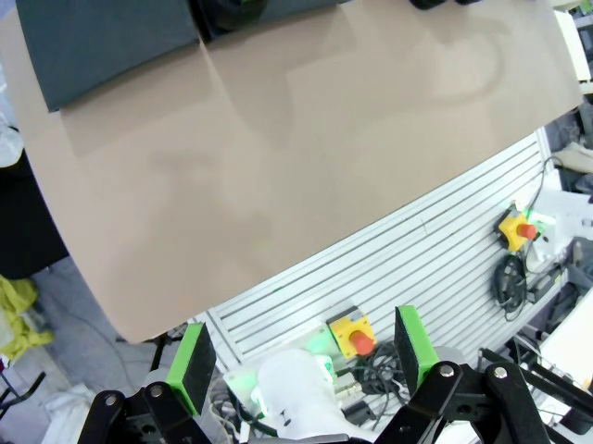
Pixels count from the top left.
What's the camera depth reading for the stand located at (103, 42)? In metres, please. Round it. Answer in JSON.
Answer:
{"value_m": 0.31}
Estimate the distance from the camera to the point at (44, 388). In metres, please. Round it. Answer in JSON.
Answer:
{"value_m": 1.23}
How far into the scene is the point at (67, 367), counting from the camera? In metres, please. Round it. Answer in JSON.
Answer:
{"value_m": 1.25}
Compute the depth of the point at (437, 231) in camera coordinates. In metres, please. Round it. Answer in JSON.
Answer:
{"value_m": 0.72}
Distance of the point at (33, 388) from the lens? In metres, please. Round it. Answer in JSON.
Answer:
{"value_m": 1.07}
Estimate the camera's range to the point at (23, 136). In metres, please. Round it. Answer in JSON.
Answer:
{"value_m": 0.36}
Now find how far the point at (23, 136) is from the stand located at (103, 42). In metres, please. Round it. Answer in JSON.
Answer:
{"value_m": 0.20}
